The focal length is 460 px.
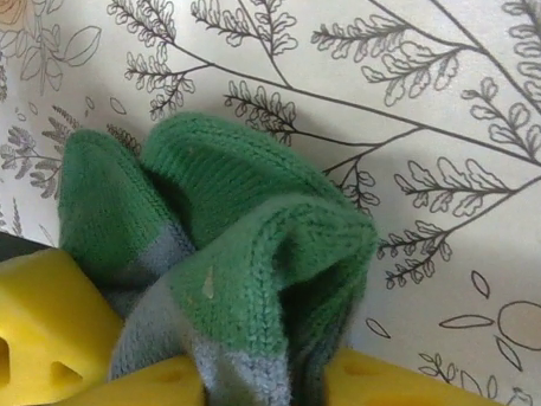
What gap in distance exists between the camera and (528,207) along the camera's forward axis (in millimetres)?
72

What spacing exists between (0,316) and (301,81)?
0.238ft

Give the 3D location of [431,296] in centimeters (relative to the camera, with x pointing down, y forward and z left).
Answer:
(1.7, 8.6, -2.9)

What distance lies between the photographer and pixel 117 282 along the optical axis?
4.58 inches

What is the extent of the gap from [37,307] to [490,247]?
3.30 inches

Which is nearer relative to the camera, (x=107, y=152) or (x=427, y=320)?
(x=427, y=320)

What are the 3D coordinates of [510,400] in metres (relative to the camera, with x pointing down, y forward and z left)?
(0.035, 0.083, -0.042)

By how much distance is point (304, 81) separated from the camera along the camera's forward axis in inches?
3.47

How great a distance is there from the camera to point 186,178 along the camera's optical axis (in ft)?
0.33

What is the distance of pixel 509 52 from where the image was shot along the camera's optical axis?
0.07 metres

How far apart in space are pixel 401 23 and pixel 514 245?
0.04 m

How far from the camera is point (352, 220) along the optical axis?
7.6 cm

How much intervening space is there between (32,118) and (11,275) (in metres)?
0.08

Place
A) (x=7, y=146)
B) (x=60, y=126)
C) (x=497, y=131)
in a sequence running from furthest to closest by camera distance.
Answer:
1. (x=7, y=146)
2. (x=60, y=126)
3. (x=497, y=131)

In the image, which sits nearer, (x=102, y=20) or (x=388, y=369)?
(x=388, y=369)

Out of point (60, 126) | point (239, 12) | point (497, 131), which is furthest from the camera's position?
point (60, 126)

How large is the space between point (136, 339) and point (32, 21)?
0.348ft

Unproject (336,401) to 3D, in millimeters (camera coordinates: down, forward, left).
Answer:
(30, 70, -10)

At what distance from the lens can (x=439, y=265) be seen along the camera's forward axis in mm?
83

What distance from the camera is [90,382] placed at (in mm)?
93

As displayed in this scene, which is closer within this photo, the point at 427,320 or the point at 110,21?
the point at 427,320

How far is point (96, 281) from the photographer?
0.12 m

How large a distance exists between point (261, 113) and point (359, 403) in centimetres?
5.8
